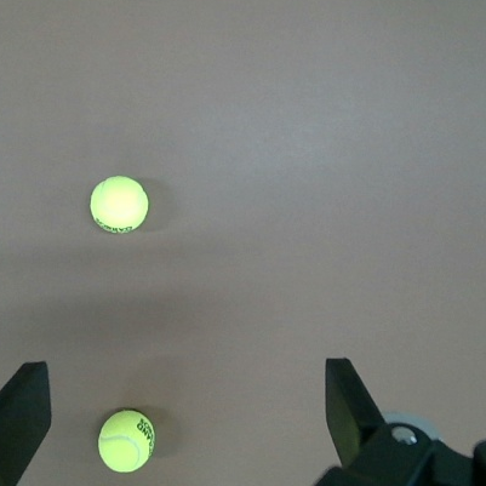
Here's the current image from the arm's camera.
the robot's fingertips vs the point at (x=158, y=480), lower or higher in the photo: Higher.
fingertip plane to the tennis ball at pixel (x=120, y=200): 37.6 cm.
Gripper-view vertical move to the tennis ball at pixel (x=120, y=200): Up.
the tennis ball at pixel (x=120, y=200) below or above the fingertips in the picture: Above.
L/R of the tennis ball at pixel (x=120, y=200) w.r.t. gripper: Left.
